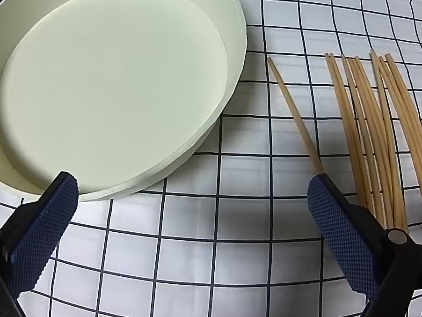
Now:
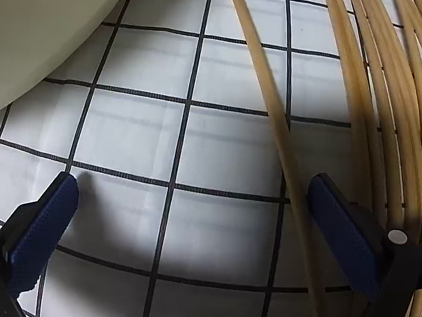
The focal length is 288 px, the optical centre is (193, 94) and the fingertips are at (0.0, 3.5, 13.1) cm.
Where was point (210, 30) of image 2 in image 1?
[273, 113]
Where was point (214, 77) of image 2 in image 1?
[281, 141]
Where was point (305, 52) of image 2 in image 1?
[324, 118]
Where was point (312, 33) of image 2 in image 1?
[326, 106]
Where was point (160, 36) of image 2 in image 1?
[248, 120]
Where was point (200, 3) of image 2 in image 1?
[264, 96]
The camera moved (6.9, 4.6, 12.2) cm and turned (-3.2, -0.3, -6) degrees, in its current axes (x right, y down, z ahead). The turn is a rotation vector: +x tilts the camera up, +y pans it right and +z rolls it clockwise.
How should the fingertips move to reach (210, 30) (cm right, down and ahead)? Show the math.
Same point in image 1: (273, 113)
Lens distortion: small
Corrected for the turn = (273, 113) rotated by (3.2, 0.3, 6) degrees = (273, 105)
Disparity in y = 105 - 30 = 75 px
Pixels from centre = 105 - 94 = 11 px
Depth = (focal length * move down - pixels from centre * move ahead) / disparity = (288 * 4.6 - 11 * 12.2) / 75 = (1324.8 - 134.2) / 75 = 1190.6 / 75 = 15.9 cm
Right of the camera = (x - centre x) * depth / focal length = (210 - 193) * 15.9 / 288 = 0.9 cm
Down from the camera = (y - centre y) * depth / focal length = (30 - 94) * 15.9 / 288 = -3.5 cm
Offset = (right, down, depth) - fingertips = (0.9, -3.5, 15.9) - (0.0, 3.5, 13.1) = (0.9, -7.0, 2.8) cm
Would closing now pinch that exact spot? no
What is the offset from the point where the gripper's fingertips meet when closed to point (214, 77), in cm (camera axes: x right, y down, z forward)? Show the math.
Same point in image 1: (281, 141)
Lens distortion: too large to triangulate
Estimated depth ~ 13.9 cm
Right of the camera = (x - centre x) * depth / focal length = (214 - 193) * 13.9 / 288 = 1.0 cm
Down from the camera = (y - centre y) * depth / focal length = (77 - 94) * 13.9 / 288 = -0.8 cm
Offset = (right, down, depth) - fingertips = (1.0, -0.8, 13.9) - (0.0, 3.5, 13.1) = (1.0, -4.3, 0.8) cm
Would closing now pinch that exact spot? no
